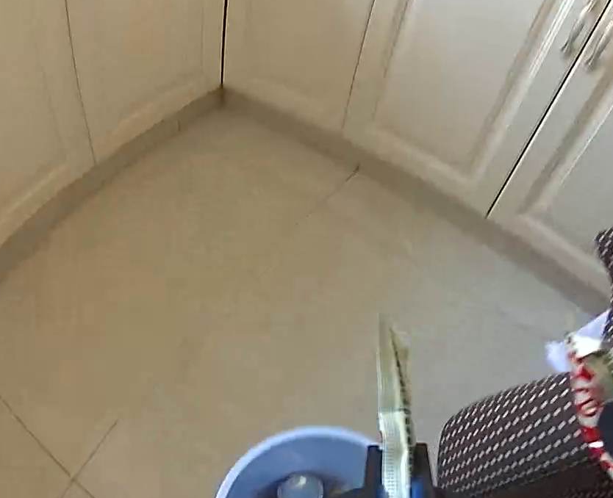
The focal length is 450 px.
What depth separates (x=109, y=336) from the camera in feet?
2.68

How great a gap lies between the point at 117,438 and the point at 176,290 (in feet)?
1.04

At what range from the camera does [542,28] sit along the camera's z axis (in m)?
0.66

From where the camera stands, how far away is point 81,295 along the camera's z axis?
872 millimetres

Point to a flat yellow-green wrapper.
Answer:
[393,398]

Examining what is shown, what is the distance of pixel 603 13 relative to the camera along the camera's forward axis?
57.2 cm

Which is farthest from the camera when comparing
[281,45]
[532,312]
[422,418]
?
[281,45]

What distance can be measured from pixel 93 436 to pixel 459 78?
3.141 feet

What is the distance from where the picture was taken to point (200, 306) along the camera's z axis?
0.88m

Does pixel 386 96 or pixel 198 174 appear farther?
pixel 198 174

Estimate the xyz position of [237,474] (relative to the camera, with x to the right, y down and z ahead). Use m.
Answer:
(-0.082, 0.235, 0.438)

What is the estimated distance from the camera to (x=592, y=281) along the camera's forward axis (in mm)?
890

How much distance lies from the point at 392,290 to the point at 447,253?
19.0 cm

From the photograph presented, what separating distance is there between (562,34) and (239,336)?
2.661 ft

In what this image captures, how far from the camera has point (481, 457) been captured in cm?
37.6

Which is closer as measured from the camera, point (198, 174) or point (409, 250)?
point (409, 250)

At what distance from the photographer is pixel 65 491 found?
62.0 centimetres

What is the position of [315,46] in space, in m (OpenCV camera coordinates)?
(0.002, -0.481, 0.997)

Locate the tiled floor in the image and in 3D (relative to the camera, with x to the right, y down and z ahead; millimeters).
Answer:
[181, 309], at (-249, 111, 870)
